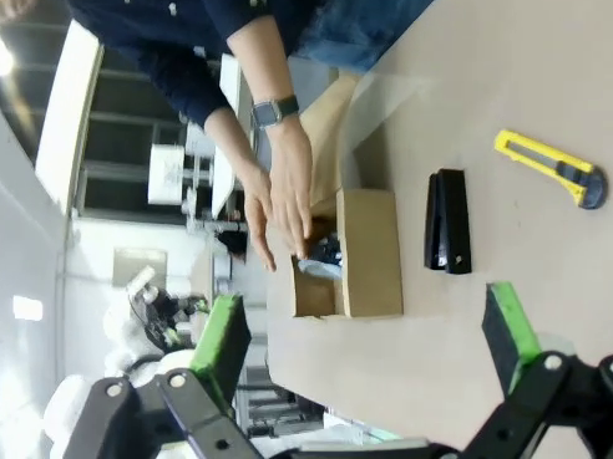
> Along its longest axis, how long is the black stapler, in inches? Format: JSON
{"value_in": 4.6}
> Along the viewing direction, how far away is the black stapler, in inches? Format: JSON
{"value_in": 19.1}
